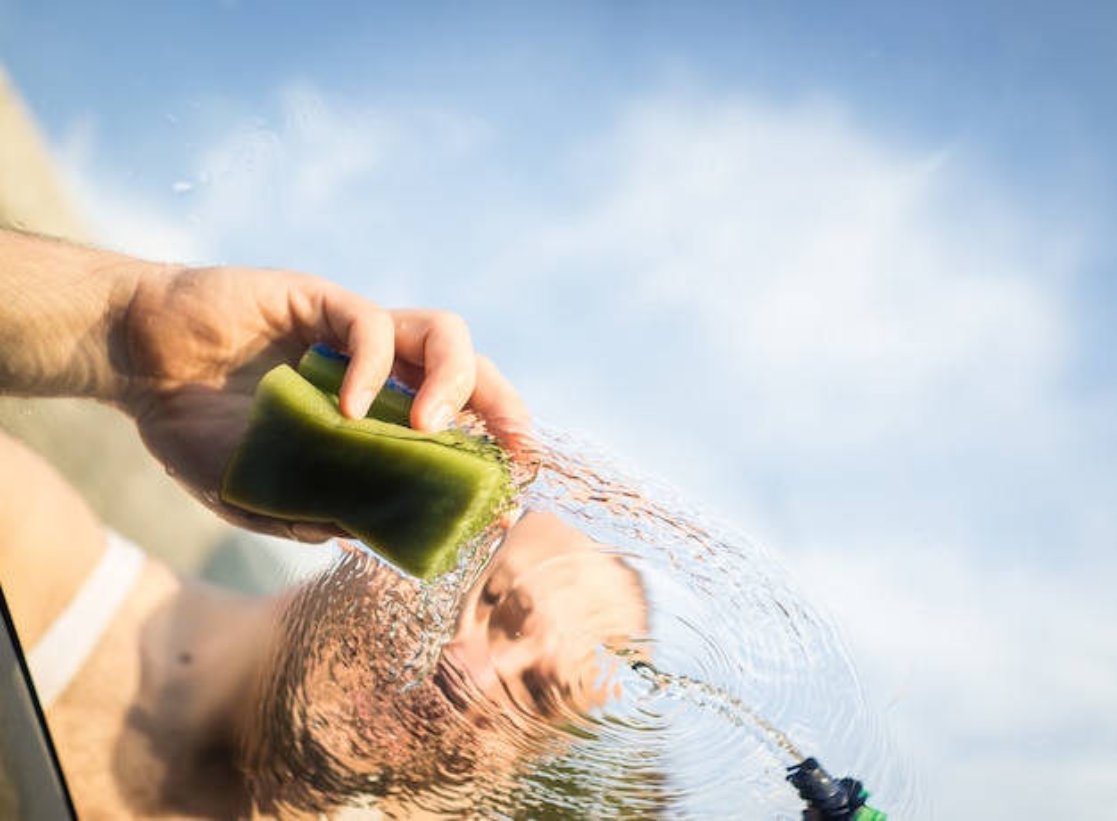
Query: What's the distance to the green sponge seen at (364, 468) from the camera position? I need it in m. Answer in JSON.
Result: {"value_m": 0.516}
